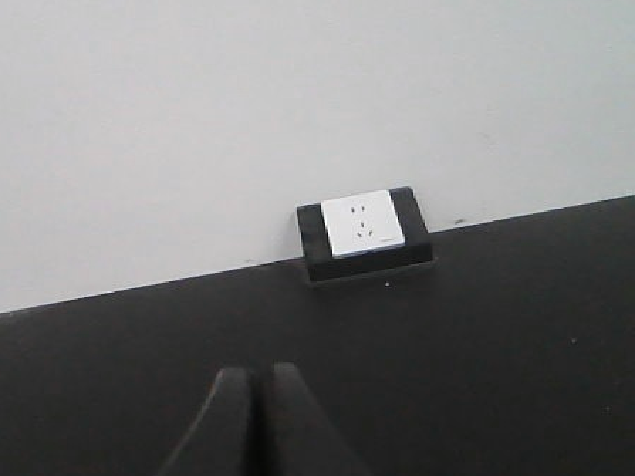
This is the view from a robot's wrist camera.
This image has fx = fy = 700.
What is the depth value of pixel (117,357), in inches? It's about 27.4 in away.
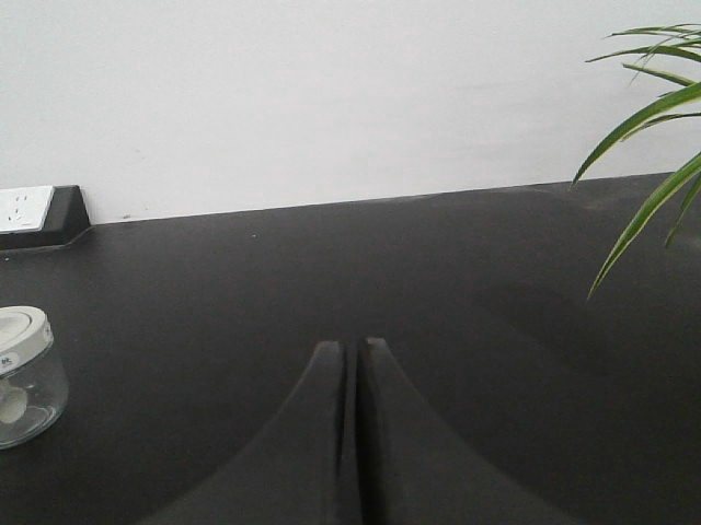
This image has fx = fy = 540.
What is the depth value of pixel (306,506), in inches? It's about 2.5 in away.
